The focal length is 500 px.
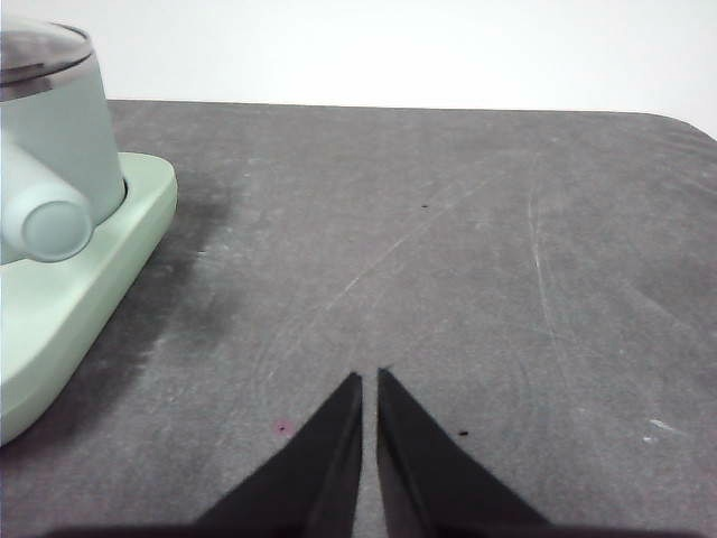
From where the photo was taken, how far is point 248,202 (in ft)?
1.44

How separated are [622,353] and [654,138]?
43.0 cm

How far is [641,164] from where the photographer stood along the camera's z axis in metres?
0.55

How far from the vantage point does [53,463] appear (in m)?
0.23

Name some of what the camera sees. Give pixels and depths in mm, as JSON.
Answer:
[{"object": "steamer", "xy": [50, 147], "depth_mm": 252}]

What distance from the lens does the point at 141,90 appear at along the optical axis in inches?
26.22

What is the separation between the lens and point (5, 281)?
9.65 inches

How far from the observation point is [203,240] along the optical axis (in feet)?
1.27

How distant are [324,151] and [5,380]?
0.40m

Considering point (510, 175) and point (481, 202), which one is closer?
point (481, 202)

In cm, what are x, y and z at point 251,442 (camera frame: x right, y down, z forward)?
(-5.5, 8.3, 24.1)

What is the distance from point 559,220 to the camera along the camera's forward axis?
43.6 cm

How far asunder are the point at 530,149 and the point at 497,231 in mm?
204

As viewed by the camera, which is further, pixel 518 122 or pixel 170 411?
pixel 518 122

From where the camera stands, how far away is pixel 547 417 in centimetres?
26.0

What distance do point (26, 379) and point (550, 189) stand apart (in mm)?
437

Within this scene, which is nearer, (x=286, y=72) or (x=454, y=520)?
(x=454, y=520)

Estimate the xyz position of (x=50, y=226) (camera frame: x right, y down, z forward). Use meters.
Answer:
(-0.116, -0.015, 0.187)
